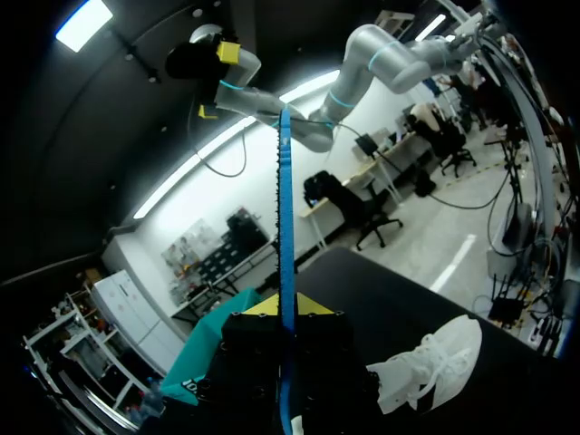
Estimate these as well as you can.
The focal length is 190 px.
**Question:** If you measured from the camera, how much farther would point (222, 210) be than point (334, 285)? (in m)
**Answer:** 2.50

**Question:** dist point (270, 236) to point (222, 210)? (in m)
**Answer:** 0.94

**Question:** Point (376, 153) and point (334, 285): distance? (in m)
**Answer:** 3.08

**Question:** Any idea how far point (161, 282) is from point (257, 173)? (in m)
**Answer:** 2.80

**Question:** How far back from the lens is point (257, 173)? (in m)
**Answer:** 3.12

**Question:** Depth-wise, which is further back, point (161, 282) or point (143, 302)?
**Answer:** point (161, 282)

